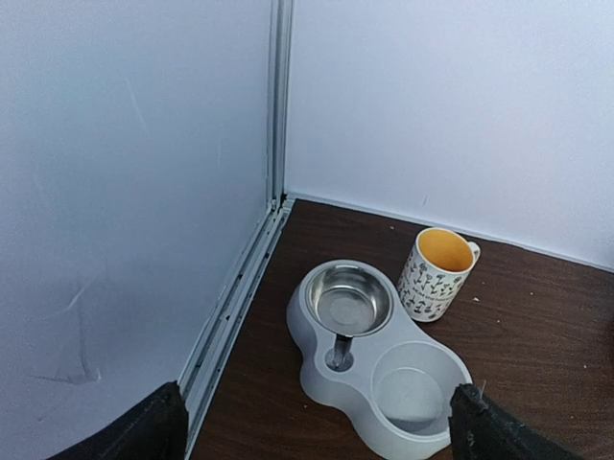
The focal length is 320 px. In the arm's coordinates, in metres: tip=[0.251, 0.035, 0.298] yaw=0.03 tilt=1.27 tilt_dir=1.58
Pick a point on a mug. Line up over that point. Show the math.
Mug: pixel (432, 289)
Spot straight below the gripper: below the image
Error right in the image ≈ 0.168 m
Error up in the image ≈ 0.227 m
Image right, in the arm's axes = (cos(yaw), sin(yaw)) = (cos(0.03), sin(0.03)) = (1.000, 0.030)
Image up, in the arm's axes = (-sin(yaw), cos(yaw)) = (-0.030, 1.000)
Move = error right × image right + error up × image up = 0.168 × (1.000, 0.030) + 0.227 × (-0.030, 1.000) = (0.161, 0.232) m
Target = tip + move = (0.251, 0.035) + (0.161, 0.232) = (0.412, 0.267) m
Distance to move = √(0.161² + 0.232²) = 0.282 m
Lined up already (within 0.02 m)? 0.282 ≥ 0.02, so no
